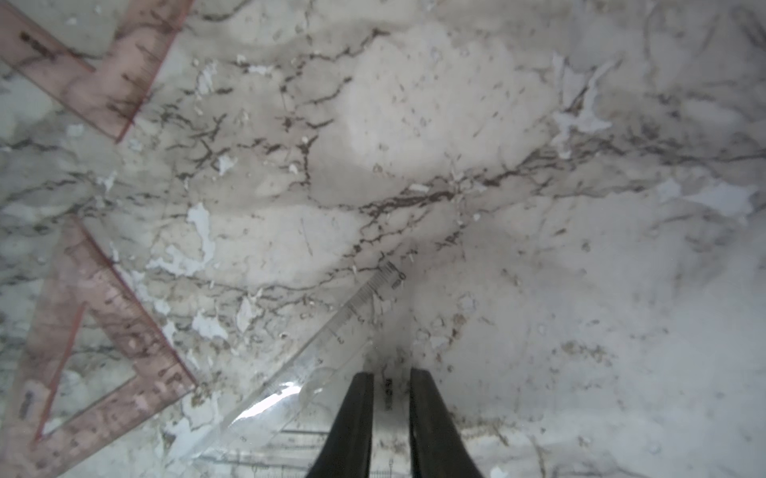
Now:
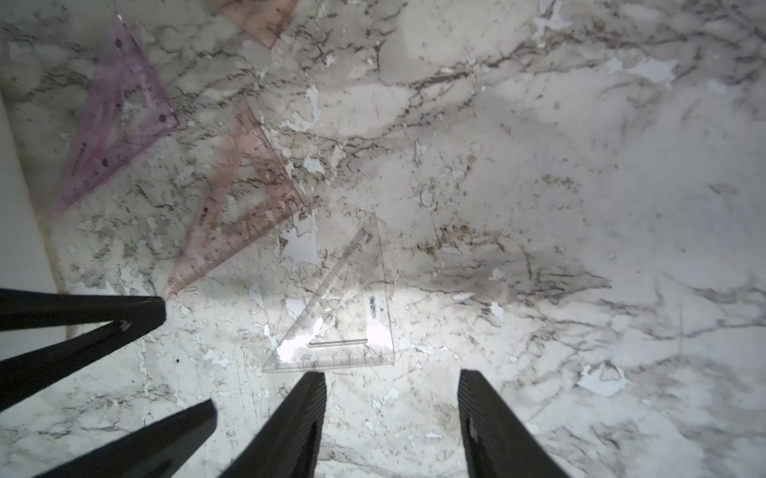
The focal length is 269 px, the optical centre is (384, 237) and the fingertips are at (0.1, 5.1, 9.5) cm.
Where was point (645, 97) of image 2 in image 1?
[710, 236]
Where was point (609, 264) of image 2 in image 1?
[652, 458]
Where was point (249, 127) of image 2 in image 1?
[92, 268]
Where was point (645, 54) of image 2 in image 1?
[714, 175]
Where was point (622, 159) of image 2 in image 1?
[675, 321]
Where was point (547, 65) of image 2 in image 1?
[573, 186]
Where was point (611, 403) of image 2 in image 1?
out of view
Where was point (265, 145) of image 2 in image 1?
[125, 296]
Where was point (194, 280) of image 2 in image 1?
out of view
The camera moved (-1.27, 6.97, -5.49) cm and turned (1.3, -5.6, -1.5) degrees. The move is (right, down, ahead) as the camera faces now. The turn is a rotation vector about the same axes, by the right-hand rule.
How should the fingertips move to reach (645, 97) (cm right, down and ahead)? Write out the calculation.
Same point in image 1: (710, 236)
Lens distortion: small
With the camera's turn undone = (710, 236) rotated by (-1.3, 5.6, 1.5) degrees = (784, 253)
Disparity in y = 253 - 97 = 156 px
Pixels from centre = 253 - 237 = 16 px
Depth = (focal length * move down - pixels from centre * move ahead) / disparity = (269 * 6.97 - 16 * (-5.49)) / 156 = (1874.93 - (-87.84)) / 156 = 1962.77 / 156 = 12.6 cm
Right of the camera ~ 12.3 cm
Down from the camera ~ -6.2 cm
From the fingertips = (right, down, depth) - fingertips = (12.3, -6.2, 12.6) - (0.1, 5.1, 9.5) = (12.2, -11.3, 3.1) cm
Between the fingers? no
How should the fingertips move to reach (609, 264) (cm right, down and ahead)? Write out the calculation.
Same point in image 1: (652, 458)
Lens distortion: small
With the camera's turn undone = (652, 458) rotated by (-1.3, 5.6, 1.5) degrees = (710, 503)
Disparity in y = 503 - 264 = 239 px
Pixels from centre = 503 - 237 = 266 px
Depth = (focal length * move down - pixels from centre * move ahead) / disparity = (269 * 6.97 - 266 * (-5.49)) / 239 = (1874.93 - (-1460.34)) / 239 = 3335.27 / 239 = 14.0 cm
Right of the camera = (x - centre x) * depth / focal length = (609 - 384) * 14.0 / 269 = 11.7 cm
Down from the camera = (y - centre y) * depth / focal length = (264 - 237) * 14.0 / 269 = 1.4 cm
From the fingertips = (right, down, depth) - fingertips = (11.7, 1.4, 14.0) - (0.1, 5.1, 9.5) = (11.6, -3.7, 4.5) cm
Between the fingers? no
